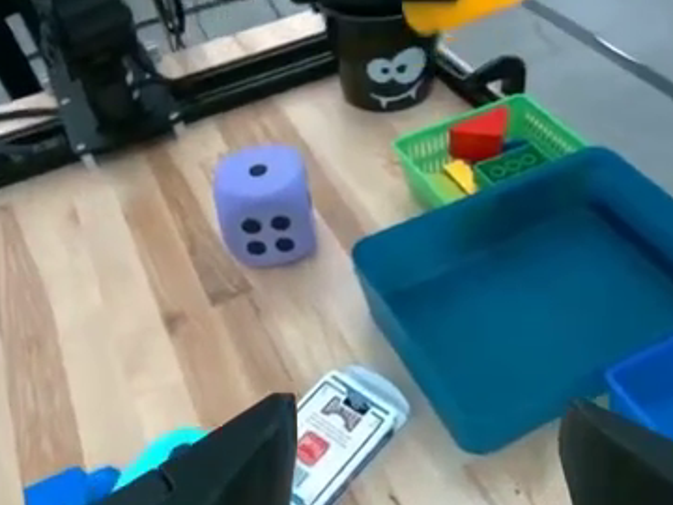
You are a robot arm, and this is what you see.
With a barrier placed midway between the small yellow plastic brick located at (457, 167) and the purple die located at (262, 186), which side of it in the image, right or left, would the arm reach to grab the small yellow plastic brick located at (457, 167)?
Right.

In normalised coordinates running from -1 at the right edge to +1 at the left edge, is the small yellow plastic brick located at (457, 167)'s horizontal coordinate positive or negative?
Negative.

